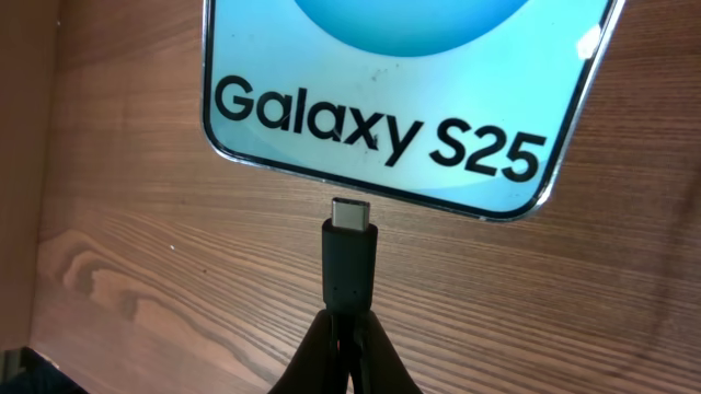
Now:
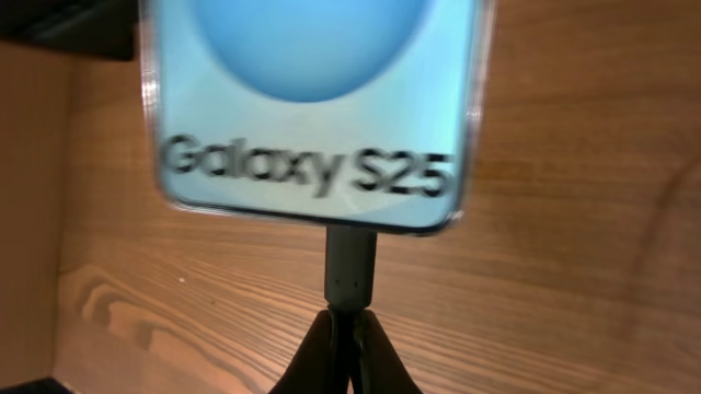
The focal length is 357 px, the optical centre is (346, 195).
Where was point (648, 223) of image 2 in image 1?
[688, 190]
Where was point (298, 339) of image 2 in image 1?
[295, 310]
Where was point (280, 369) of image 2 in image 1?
[275, 341]
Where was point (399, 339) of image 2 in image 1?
[405, 311]
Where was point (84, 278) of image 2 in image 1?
[67, 245]
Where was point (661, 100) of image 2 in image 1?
out of view
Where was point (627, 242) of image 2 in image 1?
[662, 209]
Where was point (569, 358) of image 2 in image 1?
[590, 332]
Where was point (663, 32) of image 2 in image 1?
out of view
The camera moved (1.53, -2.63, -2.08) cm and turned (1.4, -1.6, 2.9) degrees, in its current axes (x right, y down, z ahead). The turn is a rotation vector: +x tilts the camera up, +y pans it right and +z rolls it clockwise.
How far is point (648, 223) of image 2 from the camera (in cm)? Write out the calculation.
Match in image 1: (688, 190)
Lens distortion: small
Without the rotation = (688, 190) rotated by (-1.4, 1.6, -2.9) degrees = (707, 181)
Disparity in x = 707 − 648 = 59 px
Pixels from centre = 707 − 346 = 361 px
Depth = (focal length × move right − pixels from centre × move ahead) ÷ disparity = (357 × 1.53 − 361 × (-2.08)) ÷ 59 = (546.21 − (-750.88)) ÷ 59 = 1297.09 ÷ 59 = 22.0 cm
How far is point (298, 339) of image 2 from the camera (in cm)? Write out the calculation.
Match in image 1: (295, 310)
Lens distortion: small
Without the rotation = (295, 310) rotated by (-1.4, 1.6, -2.9) degrees = (311, 321)
Disparity in y = 321 − 339 = -18 px
Pixels from centre = 321 − 195 = 126 px
Depth = (focal length × move down − pixels from centre × move ahead) ÷ disparity = (357 × (-2.63) − 126 × (-2.08)) ÷ (-18) = (-938.91 − (-262.08)) ÷ (-18) = -676.83 ÷ (-18) = 37.6 cm
